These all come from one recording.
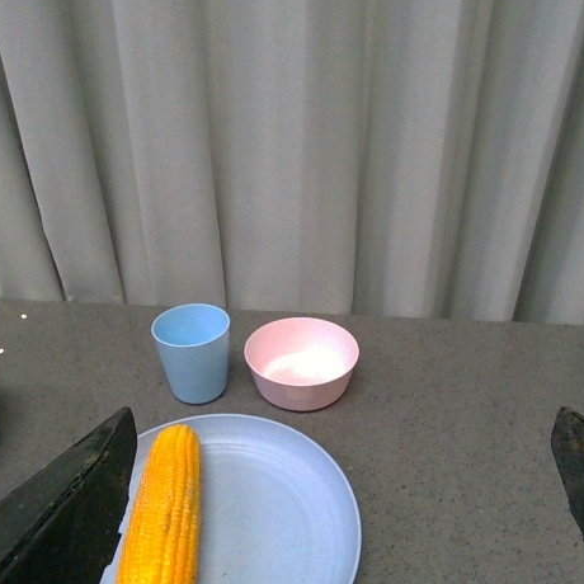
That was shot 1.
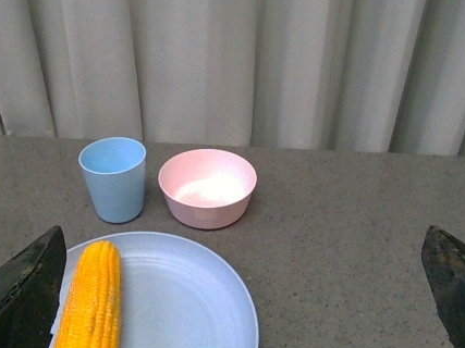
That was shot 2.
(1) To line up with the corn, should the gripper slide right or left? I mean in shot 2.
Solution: Left
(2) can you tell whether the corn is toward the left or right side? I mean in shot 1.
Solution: Left
